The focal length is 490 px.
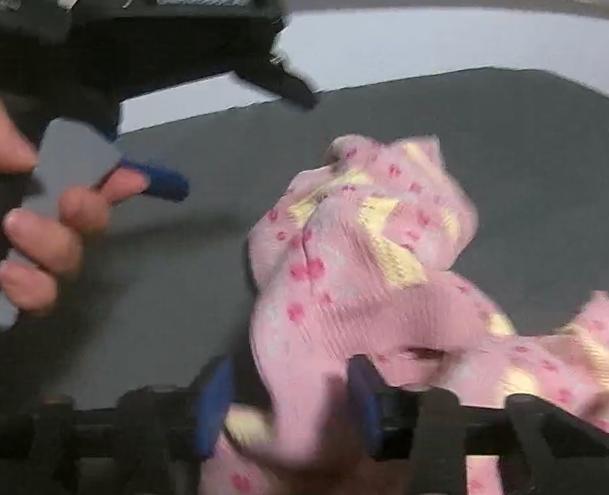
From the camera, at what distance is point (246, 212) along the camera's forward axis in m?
0.38

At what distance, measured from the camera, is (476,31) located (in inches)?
27.27

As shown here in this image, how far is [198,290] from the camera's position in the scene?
0.30 metres

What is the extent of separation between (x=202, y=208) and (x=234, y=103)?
23.5 cm

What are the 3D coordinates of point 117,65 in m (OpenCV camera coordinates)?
(-0.072, -0.071, 0.171)

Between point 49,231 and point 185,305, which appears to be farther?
point 185,305

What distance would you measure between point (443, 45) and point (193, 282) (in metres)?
0.57

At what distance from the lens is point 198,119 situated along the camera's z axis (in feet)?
1.76

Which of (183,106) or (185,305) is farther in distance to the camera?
(183,106)

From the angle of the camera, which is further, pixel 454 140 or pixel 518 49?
pixel 518 49

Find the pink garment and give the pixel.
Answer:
[367,270]

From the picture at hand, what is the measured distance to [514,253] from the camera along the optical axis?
33.3 cm

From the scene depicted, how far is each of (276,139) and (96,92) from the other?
321 mm

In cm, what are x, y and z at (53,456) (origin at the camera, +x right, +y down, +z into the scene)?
(-4.0, 3.4, 6.7)

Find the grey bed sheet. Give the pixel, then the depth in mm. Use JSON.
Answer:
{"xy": [578, 163], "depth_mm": 455}

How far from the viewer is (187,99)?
543 millimetres

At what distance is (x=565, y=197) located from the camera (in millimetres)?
399

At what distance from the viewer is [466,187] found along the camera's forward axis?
409mm

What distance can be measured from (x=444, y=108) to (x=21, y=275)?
52.4 centimetres
